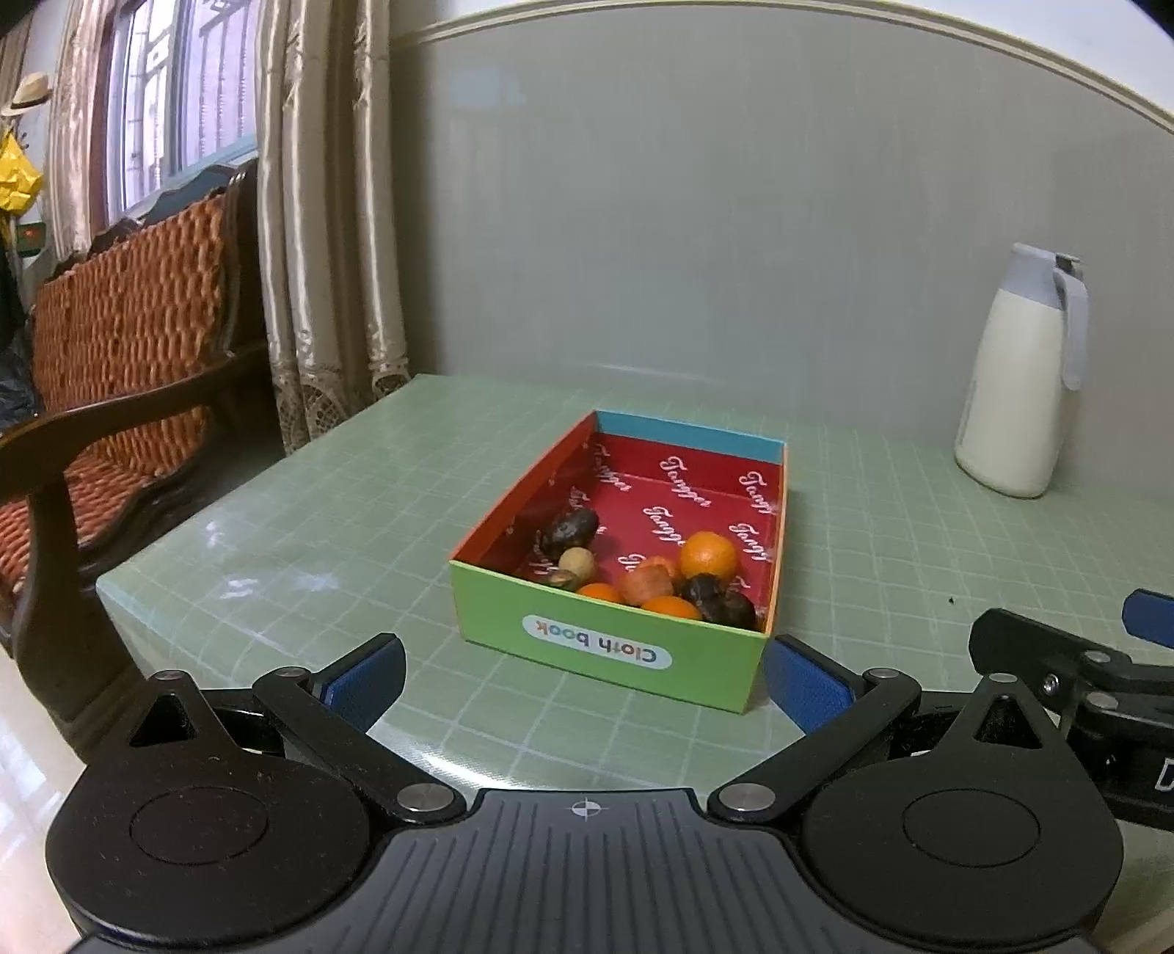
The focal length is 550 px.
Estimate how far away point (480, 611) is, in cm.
28.9
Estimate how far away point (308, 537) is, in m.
0.39
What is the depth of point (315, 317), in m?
0.67
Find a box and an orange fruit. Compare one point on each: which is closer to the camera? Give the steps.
Box: at (658, 481), depth: about 47.9 cm
Orange fruit: at (706, 551), depth: about 33.4 cm
Comparison: 33.4 < 47.9
Closer to the camera: orange fruit
